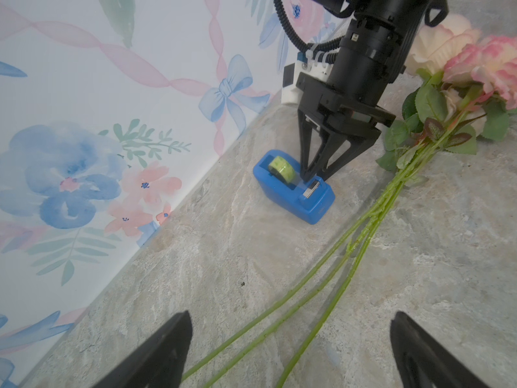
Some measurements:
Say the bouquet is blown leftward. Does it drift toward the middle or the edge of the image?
The middle
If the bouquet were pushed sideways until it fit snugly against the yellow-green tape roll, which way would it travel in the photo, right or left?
Left
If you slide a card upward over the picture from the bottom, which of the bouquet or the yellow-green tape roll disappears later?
The bouquet
